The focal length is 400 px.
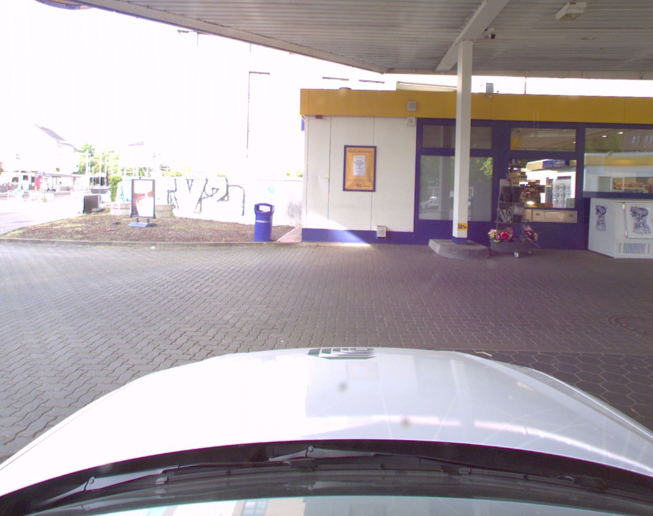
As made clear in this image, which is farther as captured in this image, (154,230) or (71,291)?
(154,230)

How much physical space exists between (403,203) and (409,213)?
28cm

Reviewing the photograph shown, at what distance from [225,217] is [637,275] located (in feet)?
44.8

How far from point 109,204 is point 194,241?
16.3 m

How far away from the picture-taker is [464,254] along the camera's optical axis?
25.7ft

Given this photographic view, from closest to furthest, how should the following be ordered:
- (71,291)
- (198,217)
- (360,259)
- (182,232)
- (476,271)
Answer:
1. (71,291)
2. (476,271)
3. (360,259)
4. (182,232)
5. (198,217)

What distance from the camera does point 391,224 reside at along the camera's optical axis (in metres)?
9.33

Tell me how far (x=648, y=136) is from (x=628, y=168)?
11.8 feet

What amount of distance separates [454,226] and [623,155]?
954 centimetres

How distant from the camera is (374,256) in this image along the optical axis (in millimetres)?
8207

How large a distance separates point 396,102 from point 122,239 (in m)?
7.58

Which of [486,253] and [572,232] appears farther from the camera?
[572,232]

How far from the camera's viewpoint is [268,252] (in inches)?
344

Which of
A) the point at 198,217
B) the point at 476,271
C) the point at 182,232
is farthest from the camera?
the point at 198,217

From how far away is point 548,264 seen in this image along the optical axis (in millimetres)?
7504

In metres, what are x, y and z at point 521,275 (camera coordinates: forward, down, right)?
(6.70, 0.28, 3.25)

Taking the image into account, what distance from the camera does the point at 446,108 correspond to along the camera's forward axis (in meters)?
8.69

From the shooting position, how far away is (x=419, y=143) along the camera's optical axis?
8.95 m

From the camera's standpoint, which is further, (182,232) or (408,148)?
(182,232)

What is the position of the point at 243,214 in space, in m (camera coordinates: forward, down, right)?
(15.83, -1.72, -3.24)

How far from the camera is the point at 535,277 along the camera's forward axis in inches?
260

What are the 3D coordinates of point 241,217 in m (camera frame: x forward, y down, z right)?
(15.88, -1.62, -3.34)

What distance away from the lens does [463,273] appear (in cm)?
677
